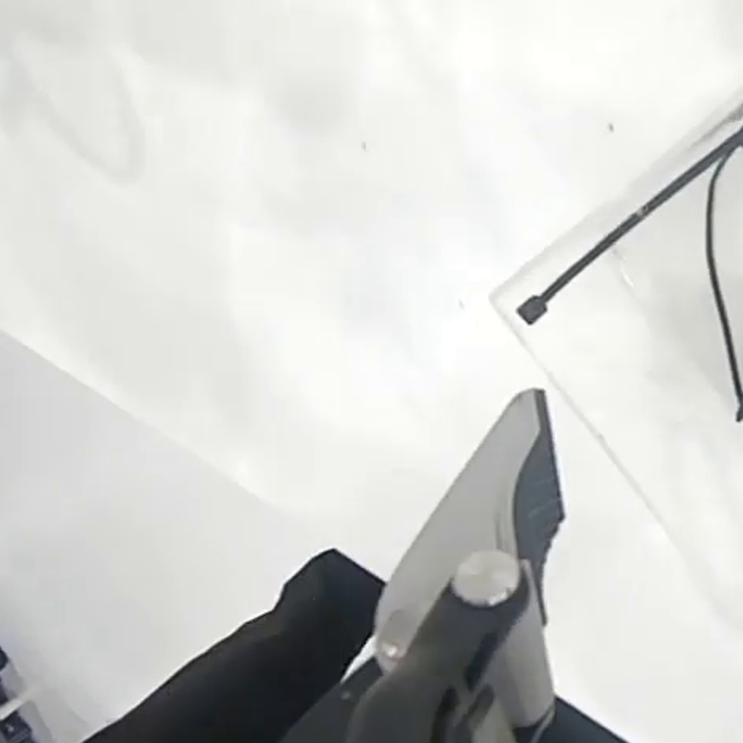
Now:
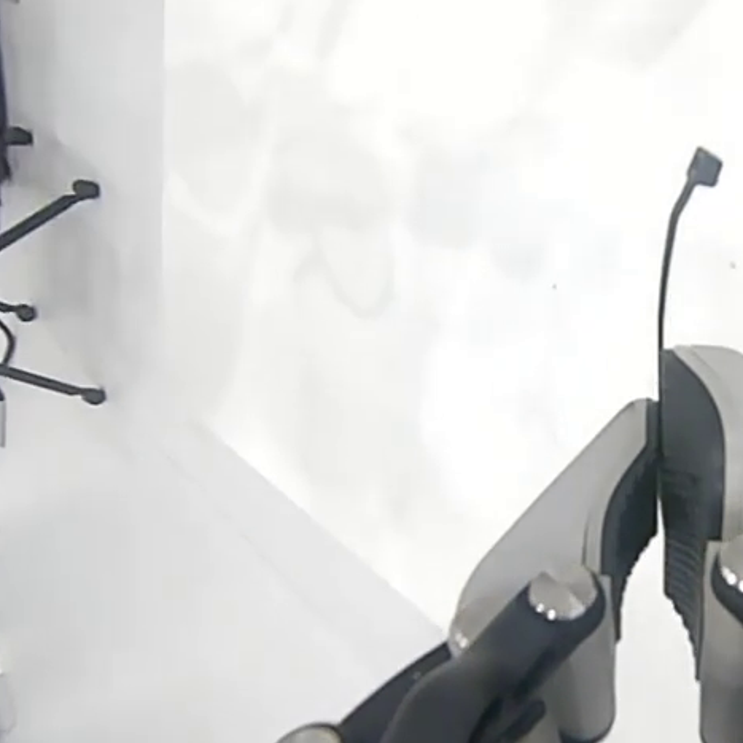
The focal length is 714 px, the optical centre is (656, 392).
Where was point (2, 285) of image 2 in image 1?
out of view
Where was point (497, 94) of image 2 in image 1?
out of view
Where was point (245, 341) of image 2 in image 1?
out of view
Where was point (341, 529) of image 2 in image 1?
[178, 432]
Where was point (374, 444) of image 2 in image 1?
[187, 341]
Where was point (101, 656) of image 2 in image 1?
[7, 480]
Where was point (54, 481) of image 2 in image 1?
out of view
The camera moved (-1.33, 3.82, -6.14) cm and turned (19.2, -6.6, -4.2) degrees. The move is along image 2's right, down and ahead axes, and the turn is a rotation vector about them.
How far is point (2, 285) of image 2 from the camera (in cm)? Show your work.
Match in image 1: out of view, so can't triangulate
Depth ≈ 248.2 cm
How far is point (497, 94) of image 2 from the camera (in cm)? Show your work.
Match in image 1: out of view, so can't triangulate
Depth ≈ 27.6 cm
